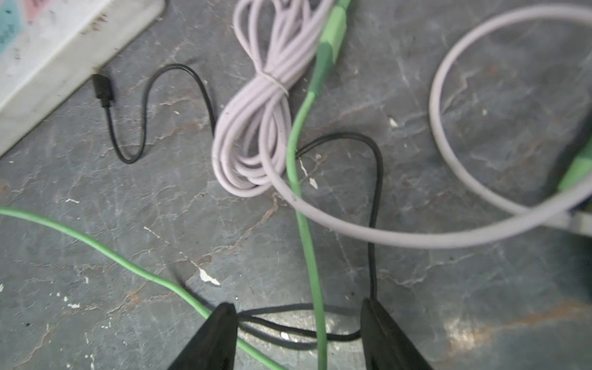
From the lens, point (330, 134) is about 0.13m away.
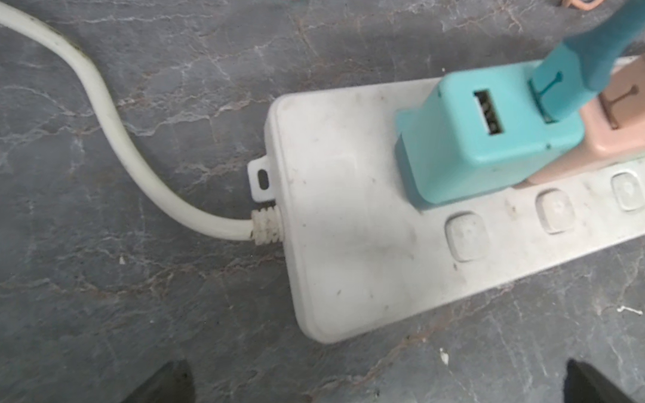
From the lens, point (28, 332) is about 0.14m away.
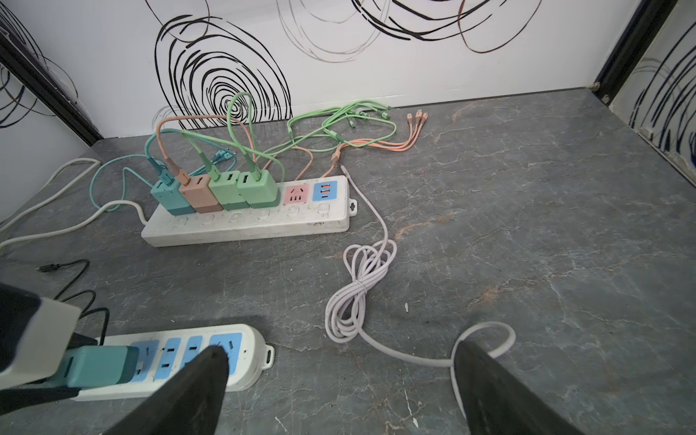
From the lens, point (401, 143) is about 0.42m away.
